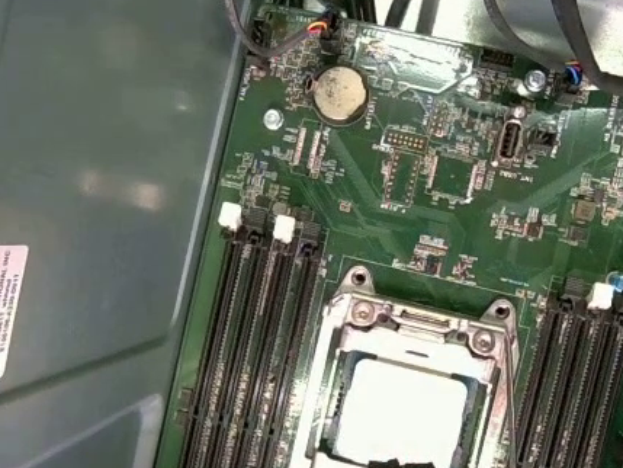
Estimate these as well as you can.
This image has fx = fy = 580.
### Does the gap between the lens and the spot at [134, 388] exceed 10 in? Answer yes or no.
No.

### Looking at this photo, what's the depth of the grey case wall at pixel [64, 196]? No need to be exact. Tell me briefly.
6 in or so.

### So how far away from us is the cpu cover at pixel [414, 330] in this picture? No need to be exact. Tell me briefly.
Looks like 8 in.

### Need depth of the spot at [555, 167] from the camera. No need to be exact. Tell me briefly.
Depth: 8 in.

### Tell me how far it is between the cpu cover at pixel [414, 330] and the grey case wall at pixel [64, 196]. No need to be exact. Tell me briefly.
5 in

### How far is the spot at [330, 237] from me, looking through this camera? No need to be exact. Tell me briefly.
Estimated at 9 in.

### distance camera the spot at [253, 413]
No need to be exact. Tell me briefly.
Roughly 9 in.

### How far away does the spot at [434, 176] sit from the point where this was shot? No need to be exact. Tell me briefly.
Around 9 in.

